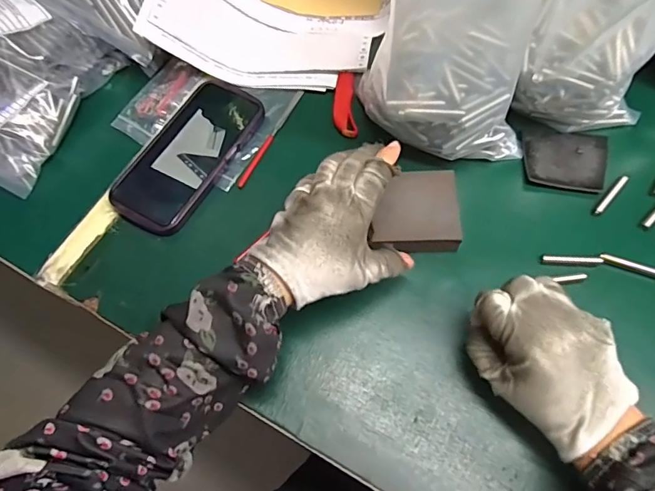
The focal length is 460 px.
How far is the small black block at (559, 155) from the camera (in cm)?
43.3
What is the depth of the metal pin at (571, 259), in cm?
39.1
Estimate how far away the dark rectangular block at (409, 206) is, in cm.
40.3
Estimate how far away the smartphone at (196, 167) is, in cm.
45.6
